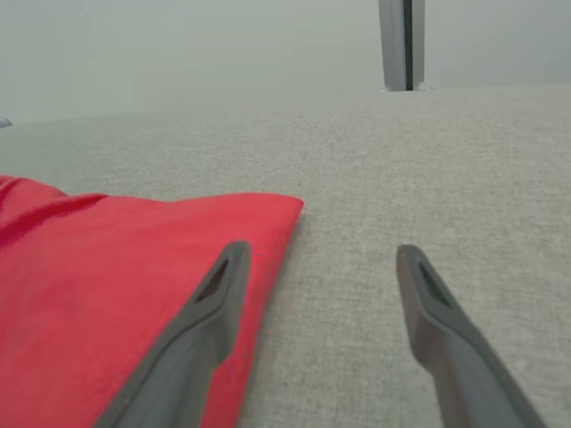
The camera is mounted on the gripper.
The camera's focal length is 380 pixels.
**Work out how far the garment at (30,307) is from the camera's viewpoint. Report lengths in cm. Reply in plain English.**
The camera sees the garment at (30,307) at a depth of 16.0 cm.

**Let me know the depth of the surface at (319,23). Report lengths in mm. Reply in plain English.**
The z-distance from the camera to the surface at (319,23) is 588 mm.

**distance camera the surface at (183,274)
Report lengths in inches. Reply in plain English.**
The depth of the surface at (183,274) is 6.2 in.

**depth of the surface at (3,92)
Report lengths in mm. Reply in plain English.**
Seen from the camera, the surface at (3,92) lies at a depth of 928 mm.

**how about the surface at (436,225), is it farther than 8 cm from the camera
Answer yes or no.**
yes

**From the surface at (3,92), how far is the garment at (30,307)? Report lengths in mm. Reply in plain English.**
The distance separating the surface at (3,92) and the garment at (30,307) is roughly 993 mm.

